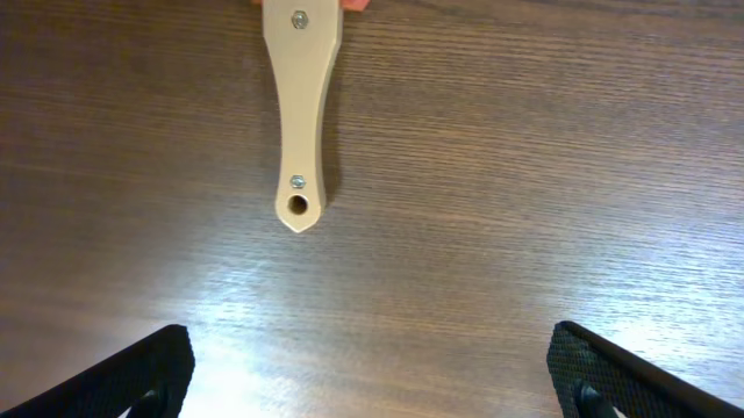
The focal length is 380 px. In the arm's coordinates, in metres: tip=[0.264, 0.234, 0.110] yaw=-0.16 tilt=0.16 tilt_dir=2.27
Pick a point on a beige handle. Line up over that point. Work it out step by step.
Beige handle: at (303, 22)
Where the gripper would land: (398, 196)
Error right in the image ≈ -0.043 m
Error up in the image ≈ 0.084 m
Image right, in the arm's axes = (cos(yaw), sin(yaw)) = (cos(-0.16), sin(-0.16)) = (0.987, -0.159)
Image up, in the arm's axes = (-sin(yaw), cos(yaw)) = (0.159, 0.987)
Move = error right × image right + error up × image up = -0.043 × (0.987, -0.159) + 0.084 × (0.159, 0.987) = (-0.029, 0.090) m
New position = tip + move = (0.264, 0.234) + (-0.029, 0.090) = (0.235, 0.324) m
Length of the move = √((-0.029)² + 0.090²) = 0.095 m
Already lined up (within 0.02 m)? 0.095 ≥ 0.02, so no
